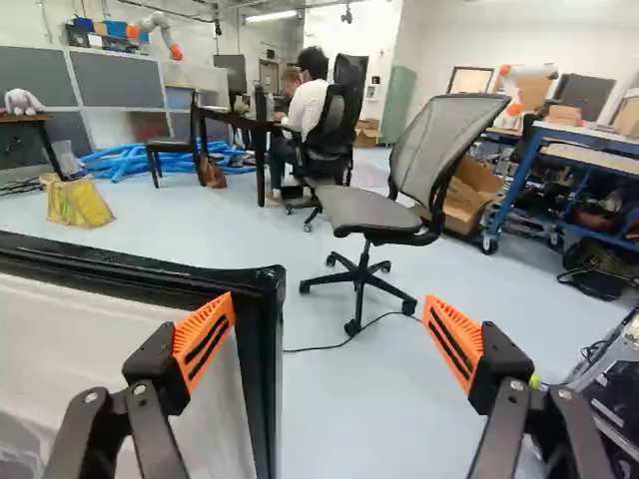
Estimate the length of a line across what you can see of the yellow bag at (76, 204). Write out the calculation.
Real size: about 36.2 cm
Edge pixels: (74, 226), (79, 177)
Apparent size = sqrt((79 - 74)^2 + (226 - 177)^2) = 49 px
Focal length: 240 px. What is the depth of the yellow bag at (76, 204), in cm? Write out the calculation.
Distance from the camera = focal length * real size / apparent size = 240 * 36.2 / 49 = 177.3 cm
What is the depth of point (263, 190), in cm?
235.1
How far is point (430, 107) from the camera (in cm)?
113.8
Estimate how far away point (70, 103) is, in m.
2.37
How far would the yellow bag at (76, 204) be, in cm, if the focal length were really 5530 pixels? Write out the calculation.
Distance from the camera = focal length * real size / apparent size = 5530 * 36.2 / 49 = 4085.4 cm
